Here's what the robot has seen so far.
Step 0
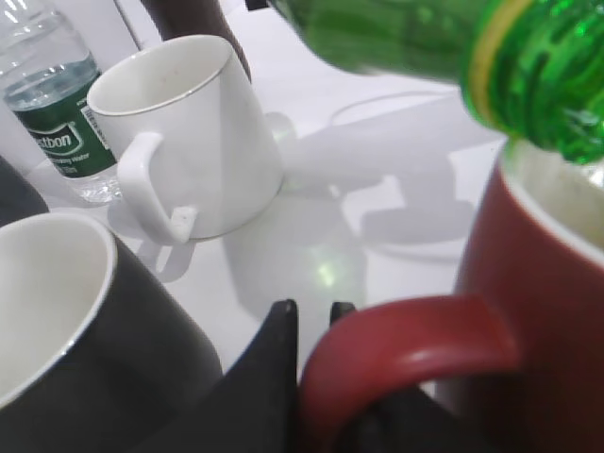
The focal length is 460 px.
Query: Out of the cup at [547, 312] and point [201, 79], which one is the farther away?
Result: point [201, 79]
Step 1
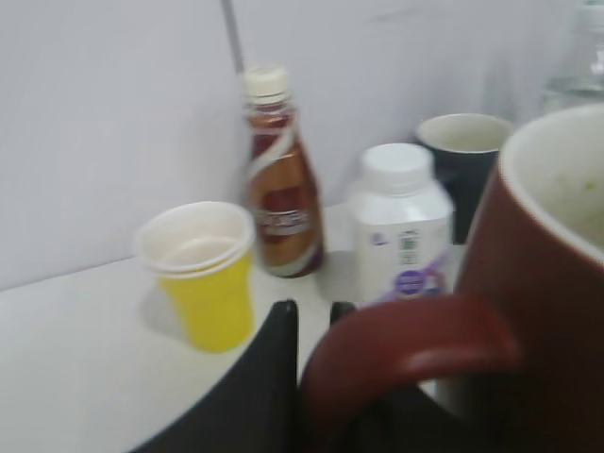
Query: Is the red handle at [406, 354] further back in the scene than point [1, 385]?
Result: no
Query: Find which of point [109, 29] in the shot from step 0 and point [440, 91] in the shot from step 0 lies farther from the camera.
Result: point [109, 29] in the shot from step 0
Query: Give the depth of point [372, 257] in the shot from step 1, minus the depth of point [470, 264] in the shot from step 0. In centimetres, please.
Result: 22.8 cm
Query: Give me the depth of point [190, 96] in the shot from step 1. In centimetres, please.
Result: 41.9 cm
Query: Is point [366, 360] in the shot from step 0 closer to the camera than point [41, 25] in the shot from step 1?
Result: yes
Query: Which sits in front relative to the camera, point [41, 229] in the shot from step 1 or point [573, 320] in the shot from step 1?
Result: point [573, 320] in the shot from step 1
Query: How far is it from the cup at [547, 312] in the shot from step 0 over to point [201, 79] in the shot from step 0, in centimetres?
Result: 25.2 cm
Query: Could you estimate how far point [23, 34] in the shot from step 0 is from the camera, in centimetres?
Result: 25.9 cm
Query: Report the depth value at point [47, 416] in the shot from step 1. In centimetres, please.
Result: 29.4 cm
